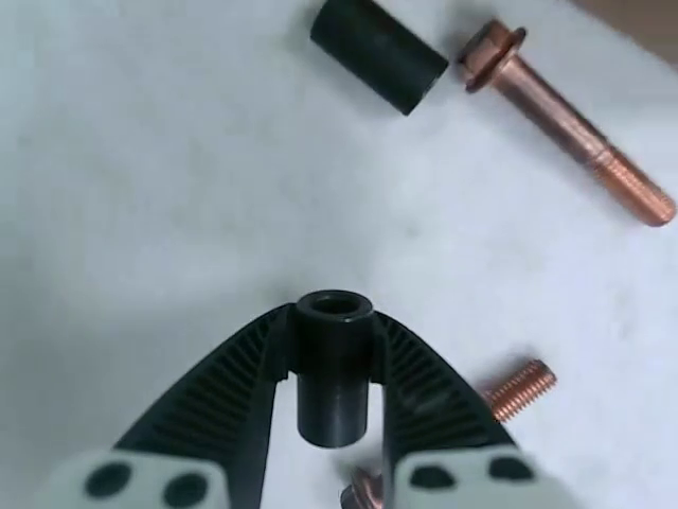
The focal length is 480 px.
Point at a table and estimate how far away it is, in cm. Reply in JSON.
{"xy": [160, 159], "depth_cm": 14.2}
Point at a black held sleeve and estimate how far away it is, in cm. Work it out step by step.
Position in the image: (334, 371)
Opposite edges: (326, 446), (337, 291)
Size in the image = sqrt((337 - 326)^2 + (446 - 291)^2) = 155 px
True size: about 4.2 cm
Distance from the camera = focal length * true size / size in the image = 480 * 4.2 / 155 = 13.0 cm
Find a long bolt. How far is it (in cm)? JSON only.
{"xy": [572, 127], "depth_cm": 12.8}
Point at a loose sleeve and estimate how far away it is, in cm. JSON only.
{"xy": [378, 54], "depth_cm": 12.3}
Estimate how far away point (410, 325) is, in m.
0.148
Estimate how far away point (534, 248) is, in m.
0.144
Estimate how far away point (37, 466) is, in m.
0.157
